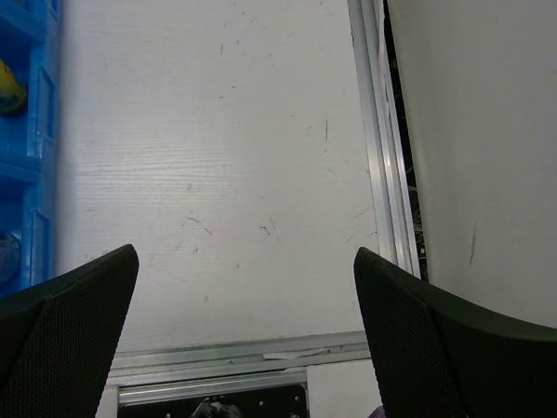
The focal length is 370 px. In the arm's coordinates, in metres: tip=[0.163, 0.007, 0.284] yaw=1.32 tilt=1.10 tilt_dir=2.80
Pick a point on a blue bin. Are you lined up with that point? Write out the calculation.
Blue bin: at (16, 171)
Where the gripper would land if lowered straight down: (212, 278)
Offset right in the picture ≈ -0.184 m
Offset up in the picture ≈ 0.090 m
Picture right, in the arm's axes = (cos(yaw), sin(yaw)) = (cos(1.32), sin(1.32)) = (0.248, 0.969)
Picture up, in the arm's axes = (-sin(yaw), cos(yaw)) = (-0.969, 0.248)
Move = offset right * picture right + offset up * picture up = -0.184 * (0.248, 0.969) + 0.090 * (-0.969, 0.248) = (-0.133, -0.156) m
Goal = tip + move = (0.163, 0.007) + (-0.133, -0.156) = (0.030, -0.149) m
Distance to move = sqrt((-0.133)^2 + (-0.156)^2) = 0.205 m
Lined up (within 0.02 m)? 0.205 >= 0.02, so no
